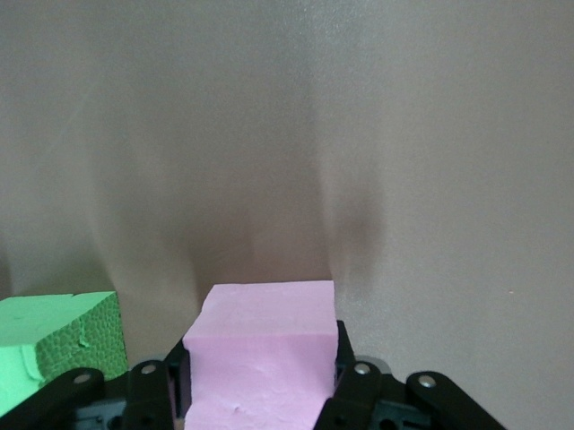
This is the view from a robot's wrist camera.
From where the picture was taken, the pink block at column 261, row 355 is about 13cm away.
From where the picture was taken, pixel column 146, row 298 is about 18cm away.
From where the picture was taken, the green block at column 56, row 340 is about 14cm away.
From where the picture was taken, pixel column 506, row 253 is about 17cm away.
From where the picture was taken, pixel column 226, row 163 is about 17cm away.
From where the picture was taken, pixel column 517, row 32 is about 16cm away.
